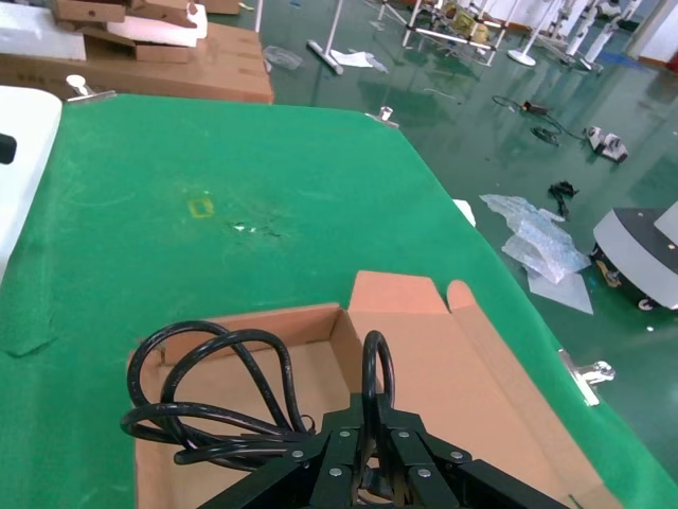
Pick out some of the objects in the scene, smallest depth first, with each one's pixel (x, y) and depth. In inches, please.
open cardboard box: [452, 369], 18.3 in
metal binder clip: [586, 378], 20.6 in
white plastic object: [32, 117], 22.9 in
metal binder clip: [85, 94], 26.2 in
metal binder clip: [385, 113], 36.3 in
white foam block: [24, 30], 51.7 in
white foam block: [136, 29], 57.6 in
large cardboard box: [229, 64], 67.4 in
clear bubble wrap: [543, 248], 80.4 in
white metal stand: [324, 54], 124.6 in
white metal stand: [410, 27], 163.3 in
white metal stand: [520, 56], 189.5 in

